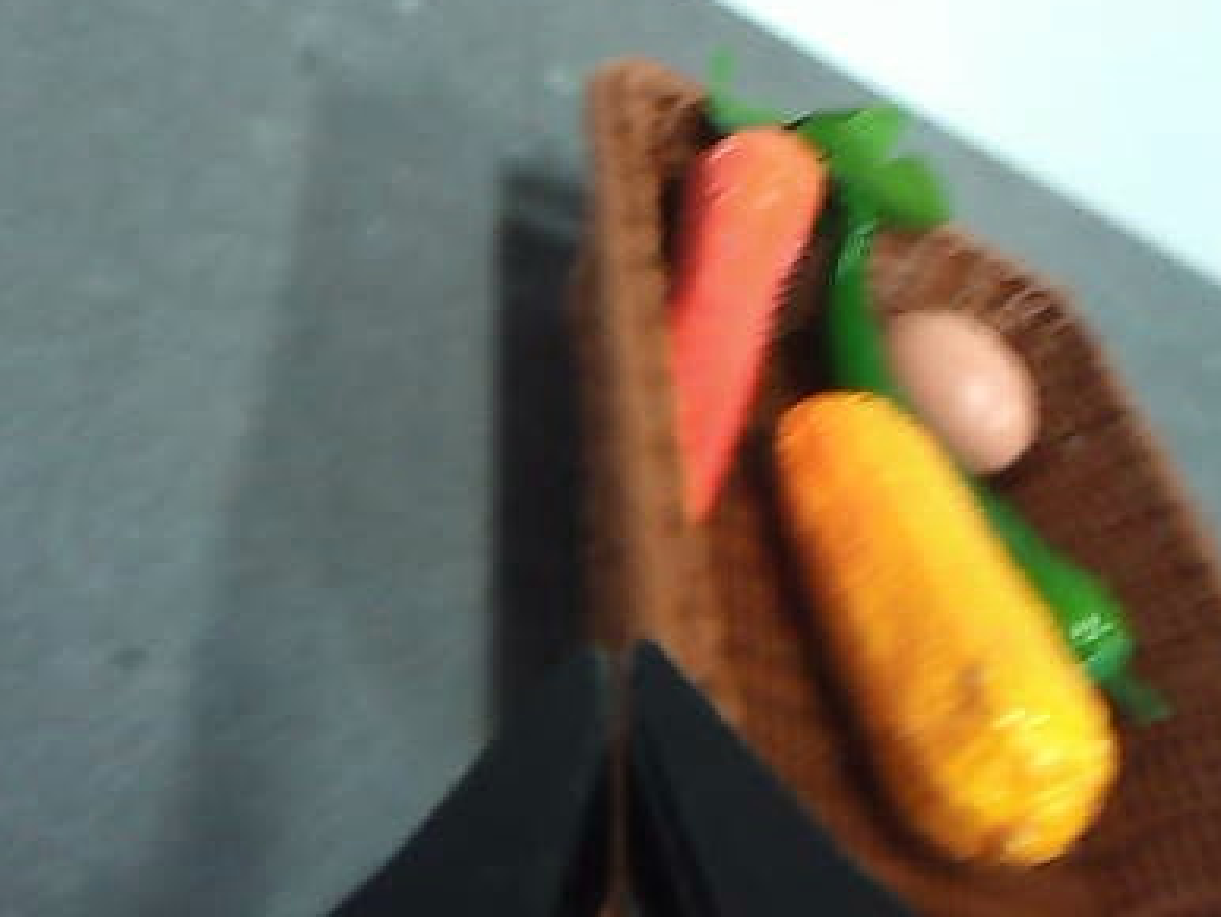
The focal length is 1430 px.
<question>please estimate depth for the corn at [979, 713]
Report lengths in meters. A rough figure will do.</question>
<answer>Looks like 0.30 m.</answer>
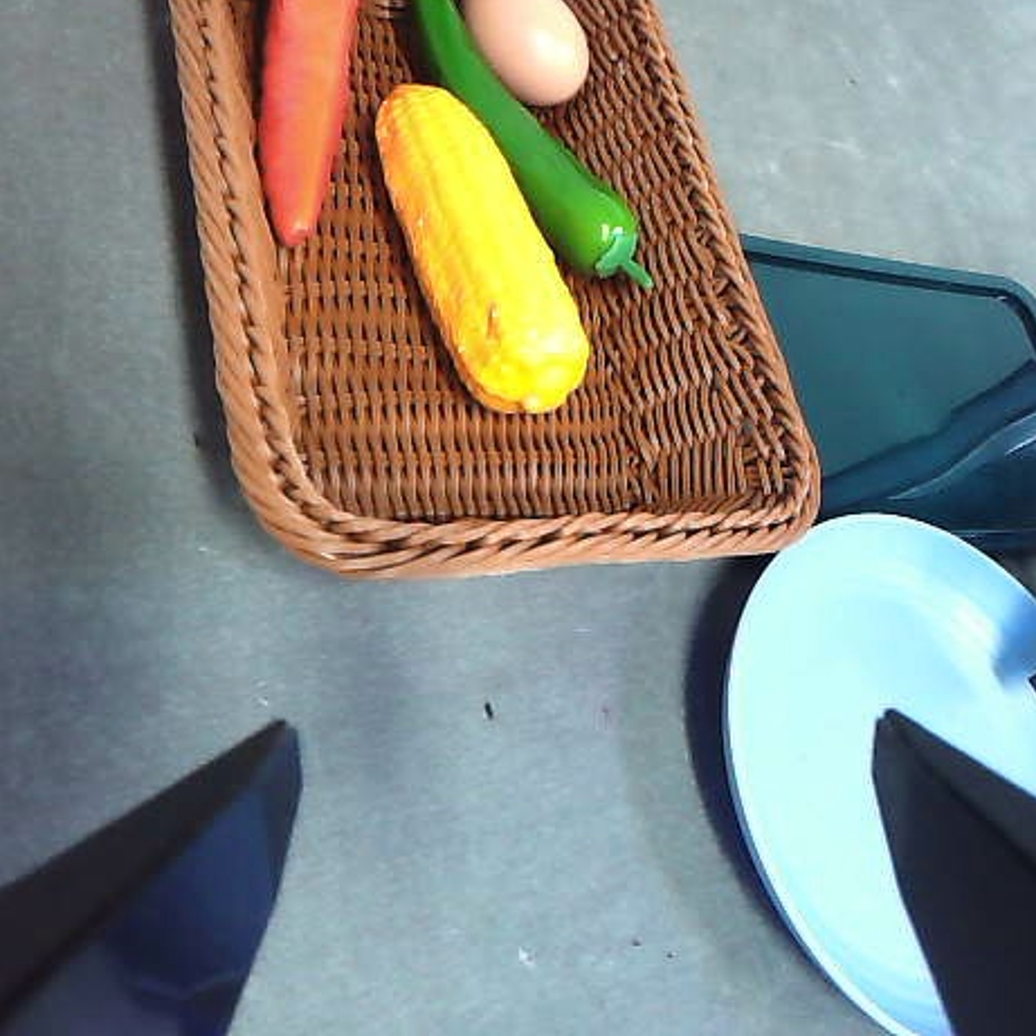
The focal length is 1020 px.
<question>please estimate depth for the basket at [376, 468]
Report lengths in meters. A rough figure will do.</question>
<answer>Looks like 0.33 m.</answer>
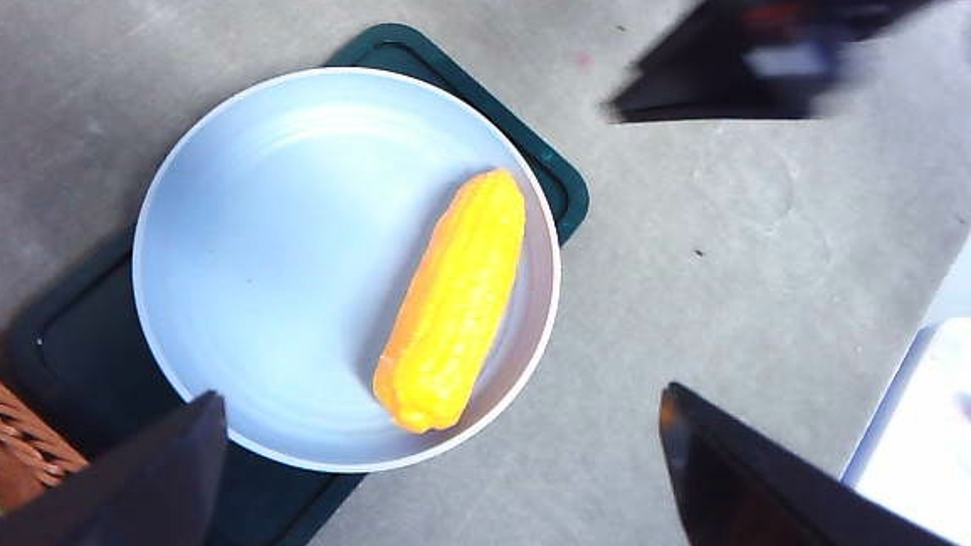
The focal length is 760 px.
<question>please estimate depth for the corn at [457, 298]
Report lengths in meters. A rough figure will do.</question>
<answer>Looks like 0.35 m.</answer>
